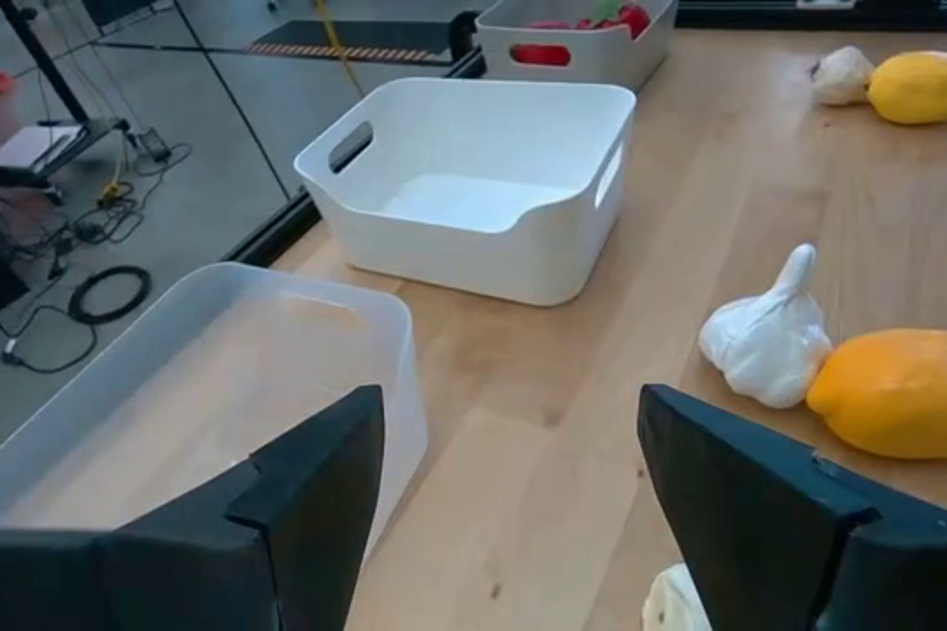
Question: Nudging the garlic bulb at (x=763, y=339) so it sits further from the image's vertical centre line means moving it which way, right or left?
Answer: right

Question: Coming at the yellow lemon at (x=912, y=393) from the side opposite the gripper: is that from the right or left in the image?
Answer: right

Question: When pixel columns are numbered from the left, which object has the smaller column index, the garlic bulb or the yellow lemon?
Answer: the garlic bulb

